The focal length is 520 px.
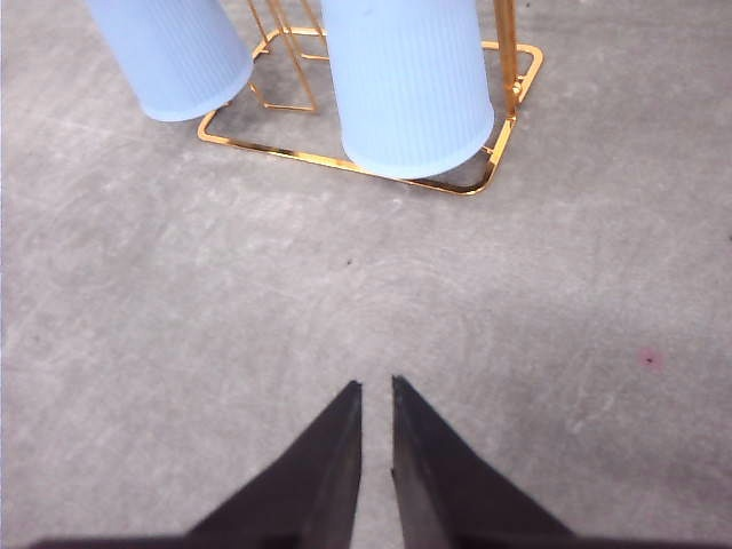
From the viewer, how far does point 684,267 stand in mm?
246

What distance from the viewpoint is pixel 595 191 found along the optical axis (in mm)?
279

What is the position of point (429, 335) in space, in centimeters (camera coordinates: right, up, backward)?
(2.7, -3.2, -26.0)

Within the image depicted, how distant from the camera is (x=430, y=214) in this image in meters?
0.299

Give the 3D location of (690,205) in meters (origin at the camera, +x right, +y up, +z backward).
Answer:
(0.158, 0.034, -0.262)

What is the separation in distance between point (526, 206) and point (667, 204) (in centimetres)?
6.9

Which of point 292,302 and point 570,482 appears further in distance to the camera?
point 292,302

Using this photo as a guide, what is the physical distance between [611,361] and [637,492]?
0.054 m

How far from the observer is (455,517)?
7.1cm

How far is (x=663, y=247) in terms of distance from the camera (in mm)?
253

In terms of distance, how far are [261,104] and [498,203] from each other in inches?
8.10

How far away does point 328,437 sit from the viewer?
95 millimetres

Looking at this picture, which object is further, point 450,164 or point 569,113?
point 569,113

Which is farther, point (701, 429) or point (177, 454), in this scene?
point (177, 454)

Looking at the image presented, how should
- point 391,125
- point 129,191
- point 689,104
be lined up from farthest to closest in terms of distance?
point 129,191
point 689,104
point 391,125

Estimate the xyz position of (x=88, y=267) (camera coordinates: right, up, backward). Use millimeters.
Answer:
(-192, 4, -349)

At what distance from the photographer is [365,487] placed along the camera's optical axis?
23.0 cm

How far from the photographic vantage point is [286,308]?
0.291 m

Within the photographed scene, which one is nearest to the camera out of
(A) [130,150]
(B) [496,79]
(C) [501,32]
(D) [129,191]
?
(C) [501,32]

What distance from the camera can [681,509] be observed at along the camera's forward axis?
0.197m

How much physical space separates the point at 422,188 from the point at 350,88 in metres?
0.089

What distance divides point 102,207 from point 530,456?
1.089ft

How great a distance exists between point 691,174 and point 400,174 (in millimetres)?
152
